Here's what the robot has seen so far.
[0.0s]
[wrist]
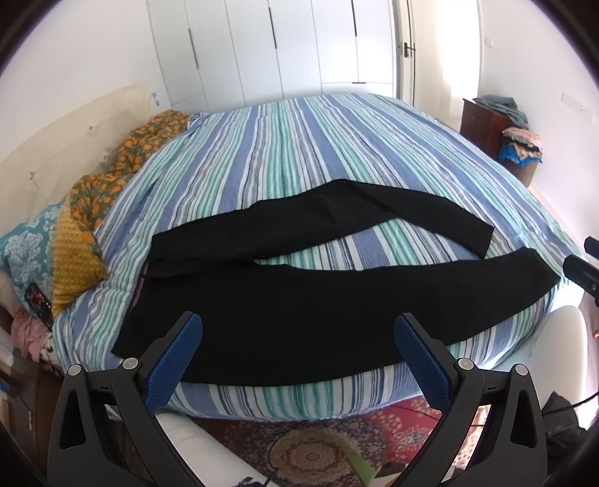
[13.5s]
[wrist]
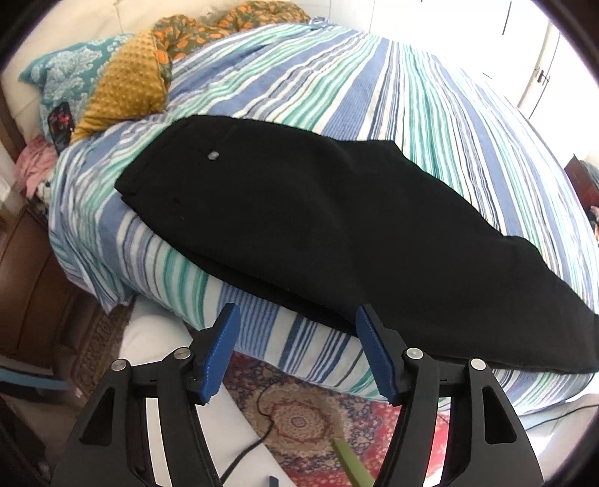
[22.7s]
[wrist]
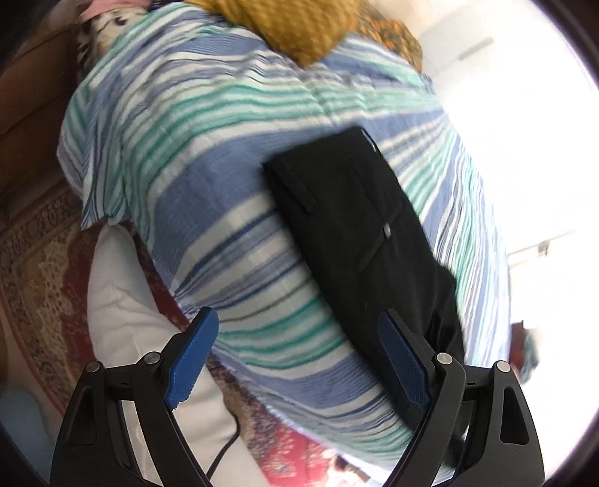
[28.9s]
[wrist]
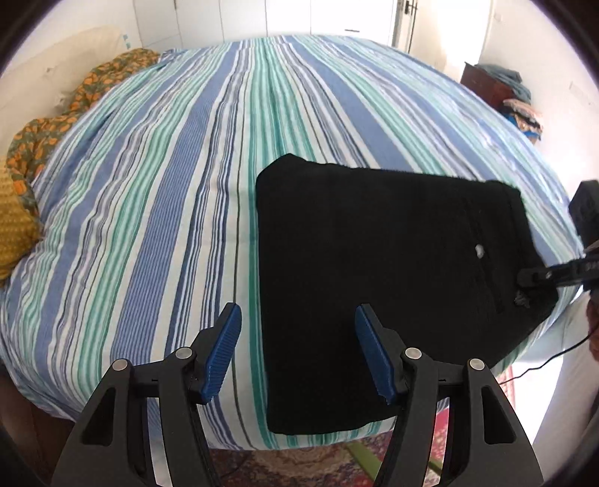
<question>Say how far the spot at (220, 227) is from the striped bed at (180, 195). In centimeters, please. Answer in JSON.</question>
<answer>{"answer_cm": 9.1}</answer>
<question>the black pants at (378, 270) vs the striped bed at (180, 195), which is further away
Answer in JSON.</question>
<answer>{"answer": "striped bed"}</answer>
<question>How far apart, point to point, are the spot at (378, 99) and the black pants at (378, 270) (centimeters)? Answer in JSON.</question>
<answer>{"answer_cm": 42.8}</answer>
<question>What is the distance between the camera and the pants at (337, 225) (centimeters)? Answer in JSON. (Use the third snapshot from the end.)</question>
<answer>{"answer_cm": 19.5}</answer>
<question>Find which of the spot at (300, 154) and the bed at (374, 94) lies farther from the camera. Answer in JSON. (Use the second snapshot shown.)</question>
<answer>{"answer": "bed at (374, 94)"}</answer>
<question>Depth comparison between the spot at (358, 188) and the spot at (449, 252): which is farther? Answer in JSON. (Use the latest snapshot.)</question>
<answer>{"answer": "spot at (358, 188)"}</answer>
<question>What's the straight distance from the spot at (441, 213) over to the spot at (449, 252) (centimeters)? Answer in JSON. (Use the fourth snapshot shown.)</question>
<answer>{"answer_cm": 4.5}</answer>
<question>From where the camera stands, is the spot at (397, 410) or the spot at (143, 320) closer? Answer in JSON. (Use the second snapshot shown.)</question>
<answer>{"answer": "spot at (143, 320)"}</answer>
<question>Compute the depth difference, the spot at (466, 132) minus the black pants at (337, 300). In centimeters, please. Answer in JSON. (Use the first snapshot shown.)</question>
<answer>{"answer_cm": 110.7}</answer>
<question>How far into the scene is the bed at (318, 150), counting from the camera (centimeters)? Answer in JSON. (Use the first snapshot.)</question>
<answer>{"answer_cm": 72.9}</answer>
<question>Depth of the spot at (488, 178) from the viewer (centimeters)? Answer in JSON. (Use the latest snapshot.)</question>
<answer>{"answer_cm": 29.1}</answer>
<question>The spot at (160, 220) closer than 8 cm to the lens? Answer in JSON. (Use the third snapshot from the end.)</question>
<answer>{"answer": false}</answer>
